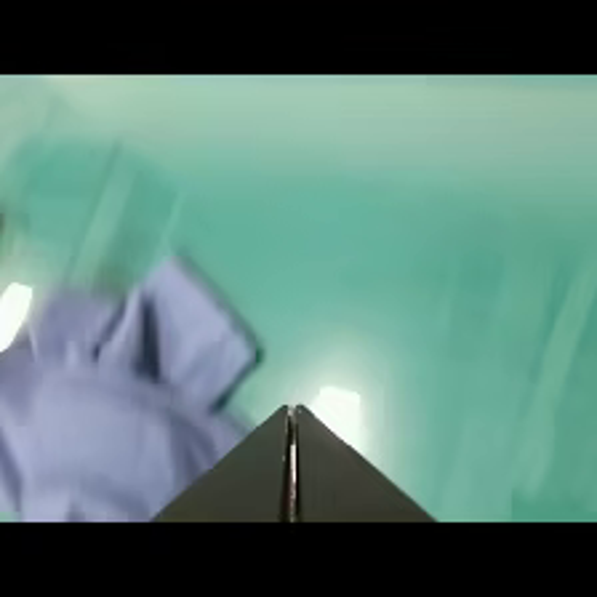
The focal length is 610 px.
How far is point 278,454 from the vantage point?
0.134 meters

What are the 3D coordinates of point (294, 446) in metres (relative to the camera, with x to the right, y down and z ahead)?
(0.008, 0.027, 0.144)

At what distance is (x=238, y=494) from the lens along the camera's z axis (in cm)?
11.4

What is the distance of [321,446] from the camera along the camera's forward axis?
0.138 metres

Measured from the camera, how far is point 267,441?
5.54 inches

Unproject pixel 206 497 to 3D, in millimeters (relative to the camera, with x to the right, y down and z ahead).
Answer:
(-10, 31, 113)

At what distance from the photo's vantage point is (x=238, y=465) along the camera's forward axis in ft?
0.416

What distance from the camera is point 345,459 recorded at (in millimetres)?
130

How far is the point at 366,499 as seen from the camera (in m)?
0.112

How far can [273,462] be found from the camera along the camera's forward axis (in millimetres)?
129

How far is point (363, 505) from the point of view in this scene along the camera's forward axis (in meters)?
0.109
